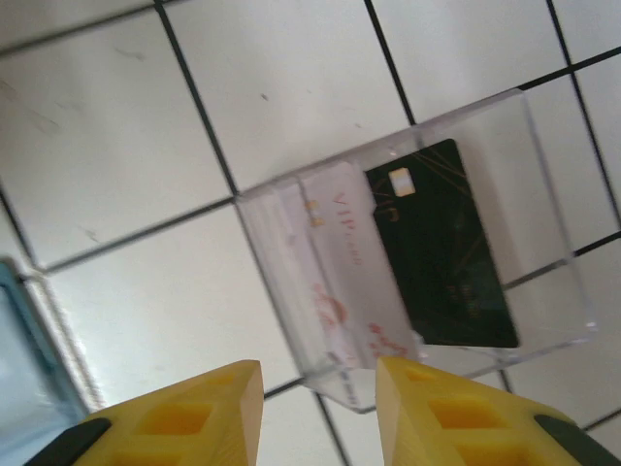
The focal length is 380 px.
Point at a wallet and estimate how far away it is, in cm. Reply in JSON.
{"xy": [17, 359], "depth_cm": 17.1}
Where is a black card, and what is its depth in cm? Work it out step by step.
Position in the image: (441, 252)
Edges: (407, 154), (467, 346)
Size in the image = sqrt((467 - 407)^2 + (346 - 154)^2) = 201 px
True size ≈ 8.6 cm
Distance from the camera = focal length * true size / size in the image = 380 * 8.6 / 201 = 16.3 cm
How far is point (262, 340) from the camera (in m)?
0.196
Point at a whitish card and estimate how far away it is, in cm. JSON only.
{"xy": [340, 262], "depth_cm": 16.4}
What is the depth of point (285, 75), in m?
0.193
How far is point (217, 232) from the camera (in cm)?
19.1
